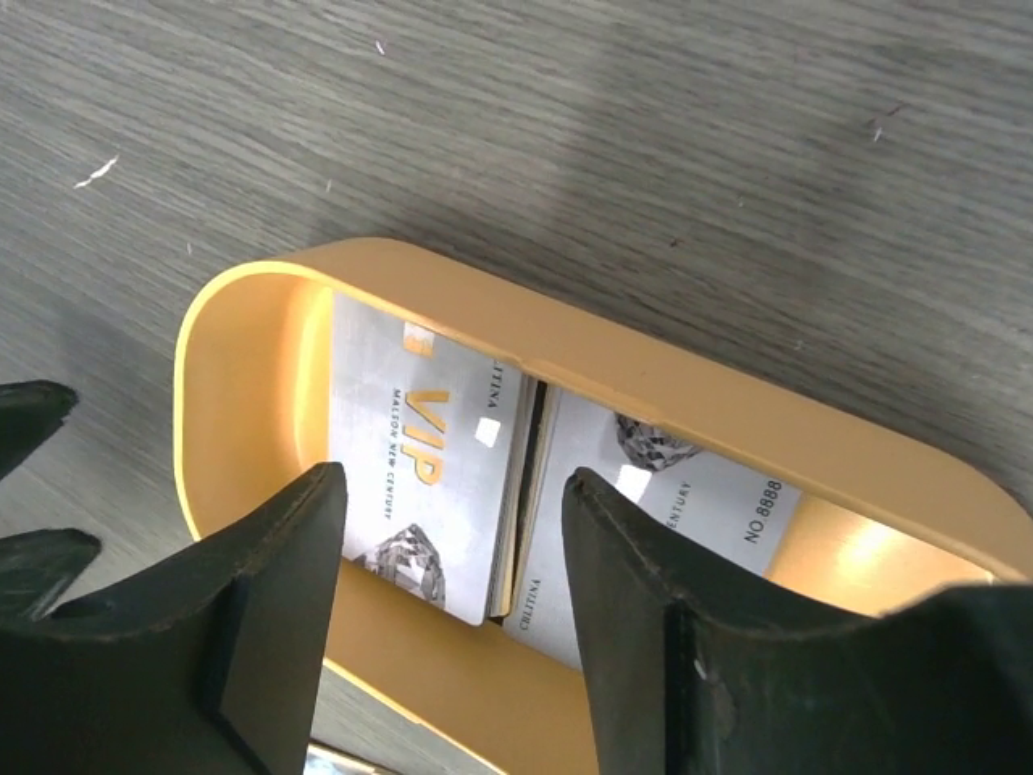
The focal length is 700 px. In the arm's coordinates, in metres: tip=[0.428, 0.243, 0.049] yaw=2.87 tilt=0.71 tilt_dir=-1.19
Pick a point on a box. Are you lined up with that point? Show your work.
Box: pixel (906, 525)
Spot straight below the gripper: (479, 455)
Error right in the image: about 0.082 m
Error up in the image: about 0.014 m (as if seen from straight overhead; perspective puts the point's pixel below the landing spot)
Image right, in the arm's axes = (cos(yaw), sin(yaw)) = (cos(2.87), sin(2.87)) = (-0.963, 0.268)
Image up, in the arm's axes = (-sin(yaw), cos(yaw)) = (-0.268, -0.963)
Move = error right * image right + error up * image up = 0.082 * (-0.963, 0.268) + 0.014 * (-0.268, -0.963) = (-0.083, 0.008) m
Target = tip + move = (0.428, 0.243) + (-0.083, 0.008) = (0.345, 0.251) m
Length of the move = sqrt((-0.083)^2 + 0.008^2) = 0.083 m
Lined up (within 0.02 m)? 0.083 >= 0.02, so no
